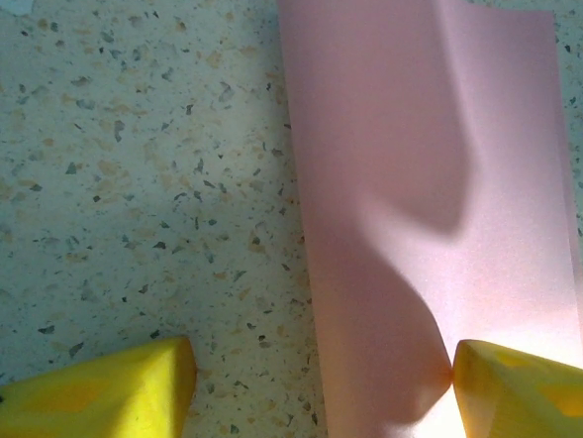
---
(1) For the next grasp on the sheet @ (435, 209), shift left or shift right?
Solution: right
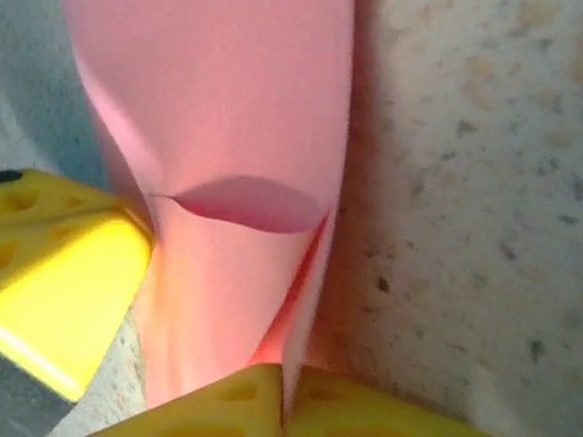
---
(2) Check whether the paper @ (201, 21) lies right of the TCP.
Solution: nope
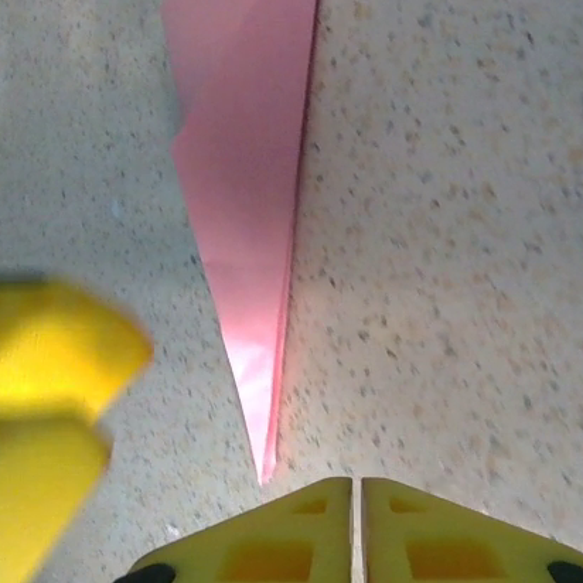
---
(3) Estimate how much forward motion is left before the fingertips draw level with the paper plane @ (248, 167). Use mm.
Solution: about 143 millimeters
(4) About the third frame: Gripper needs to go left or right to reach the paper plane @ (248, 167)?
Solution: left
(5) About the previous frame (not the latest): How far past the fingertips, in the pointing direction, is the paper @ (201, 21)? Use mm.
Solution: about 32 millimeters
